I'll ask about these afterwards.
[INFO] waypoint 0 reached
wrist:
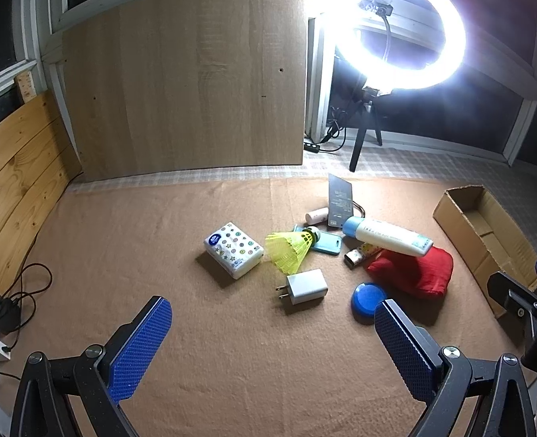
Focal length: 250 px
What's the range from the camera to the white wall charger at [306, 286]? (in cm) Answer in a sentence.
Relative to the camera, the white wall charger at [306, 286] sits at a depth of 29.8 cm.

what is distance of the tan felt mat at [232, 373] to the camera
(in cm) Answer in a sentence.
The tan felt mat at [232, 373] sits 24.0 cm from the camera.

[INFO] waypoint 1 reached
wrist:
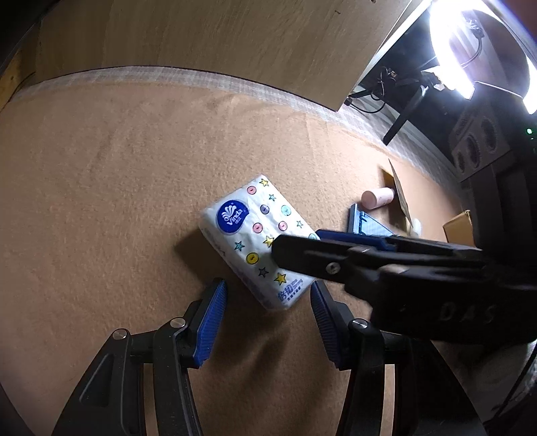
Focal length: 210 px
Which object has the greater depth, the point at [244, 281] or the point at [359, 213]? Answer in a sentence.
Of the point at [244, 281] and the point at [359, 213], the one with the larger depth is the point at [359, 213].

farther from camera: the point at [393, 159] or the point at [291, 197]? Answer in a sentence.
Between the point at [393, 159] and the point at [291, 197], the more distant from the lens is the point at [393, 159].

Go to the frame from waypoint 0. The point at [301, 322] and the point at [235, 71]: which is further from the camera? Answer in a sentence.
Comparing the point at [301, 322] with the point at [235, 71], the object at greater depth is the point at [235, 71].

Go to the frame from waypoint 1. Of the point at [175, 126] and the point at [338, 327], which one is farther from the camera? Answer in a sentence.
Between the point at [338, 327] and the point at [175, 126], the one lying at greater depth is the point at [175, 126].

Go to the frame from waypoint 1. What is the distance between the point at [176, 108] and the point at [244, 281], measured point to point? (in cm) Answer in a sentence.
The distance of the point at [176, 108] from the point at [244, 281] is about 17.7 cm.

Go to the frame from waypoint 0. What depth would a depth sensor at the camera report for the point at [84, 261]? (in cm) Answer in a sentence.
Looking through the camera, the point at [84, 261] is about 34.1 cm away.

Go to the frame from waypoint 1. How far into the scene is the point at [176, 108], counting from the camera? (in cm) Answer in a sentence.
The point at [176, 108] is at a depth of 16.6 cm.

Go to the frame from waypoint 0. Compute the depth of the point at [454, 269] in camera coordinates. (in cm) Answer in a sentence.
Seen from the camera, the point at [454, 269] lies at a depth of 32.8 cm.

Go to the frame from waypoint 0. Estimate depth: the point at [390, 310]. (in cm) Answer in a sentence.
The z-distance from the camera to the point at [390, 310] is 9.0 cm.

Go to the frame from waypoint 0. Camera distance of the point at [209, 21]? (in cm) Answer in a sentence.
By my estimate, the point at [209, 21] is 34.6 cm from the camera.

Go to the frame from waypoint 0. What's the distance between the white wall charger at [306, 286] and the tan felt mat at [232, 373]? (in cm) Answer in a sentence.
Measured in 3D, the distance from the white wall charger at [306, 286] to the tan felt mat at [232, 373] is 14.1 cm.

